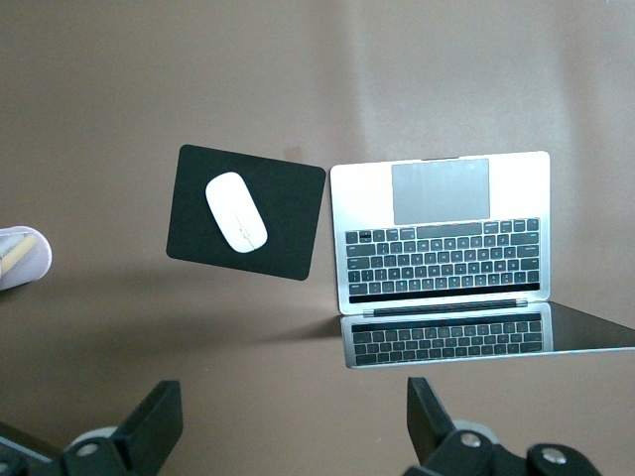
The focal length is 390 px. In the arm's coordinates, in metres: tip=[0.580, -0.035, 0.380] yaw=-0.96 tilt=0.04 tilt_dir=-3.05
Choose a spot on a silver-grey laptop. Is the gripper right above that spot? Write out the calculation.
Silver-grey laptop: pixel (442, 233)
Spot straight below the gripper: (318, 253)
Gap right in the image ~ 0.173 m
Gap up in the image ~ 0.025 m
Image right, in the arm's axes = (cos(yaw), sin(yaw)) = (cos(-0.96), sin(-0.96)) = (0.574, -0.819)
Image up, in the arm's axes = (-sin(yaw), cos(yaw)) = (0.819, 0.574)
Move = gap right * image right + gap up * image up = 0.173 * (0.574, -0.819) + 0.025 * (0.819, 0.574) = (0.120, -0.127) m
New position = tip + move = (0.580, -0.035) + (0.120, -0.127) = (0.700, -0.162) m
Length of the move = sqrt(0.120**2 + (-0.127)**2) = 0.175 m
Lined up (within 0.02 m)? 0.175 >= 0.02, so no
